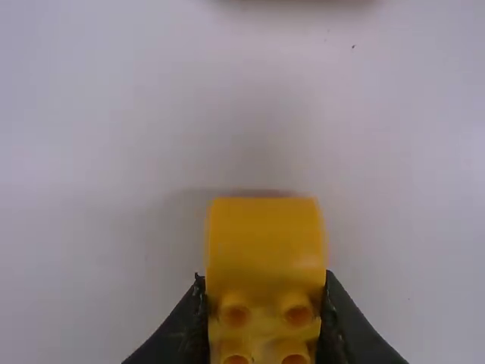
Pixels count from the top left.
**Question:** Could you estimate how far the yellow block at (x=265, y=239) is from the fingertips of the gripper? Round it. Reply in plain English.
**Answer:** Distance from the fingertips to the yellow block at (x=265, y=239): 3 cm.

